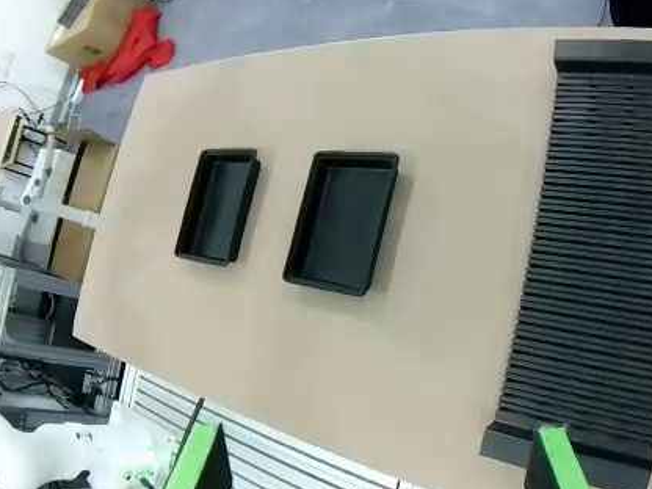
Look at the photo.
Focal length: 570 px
What's the depth to the spot at (x=25, y=430)? Use a full sentence.
=> The depth at the spot at (x=25, y=430) is 190.3 centimetres.
What's the depth to the rack at (x=608, y=239)? Use a full sentence.
=> The depth at the rack at (x=608, y=239) is 53.5 centimetres.
What's the depth to the trays at (x=217, y=206)? Use a full sentence.
=> The depth at the trays at (x=217, y=206) is 93.5 centimetres.
What's the depth to the spot at (x=477, y=77)? Use a full sentence.
=> The depth at the spot at (x=477, y=77) is 70.4 centimetres.
What's the depth to the spot at (x=54, y=323)? Use a full sentence.
=> The depth at the spot at (x=54, y=323) is 243.9 centimetres.
What's the depth to the spot at (x=586, y=83)? Use a full sentence.
=> The depth at the spot at (x=586, y=83) is 58.7 centimetres.
Identify whichever of the spot at (x=71, y=292) and the spot at (x=82, y=458) lies farther from the camera. Use a full sentence.
=> Between the spot at (x=71, y=292) and the spot at (x=82, y=458), the greater distance from the camera belongs to the spot at (x=71, y=292).
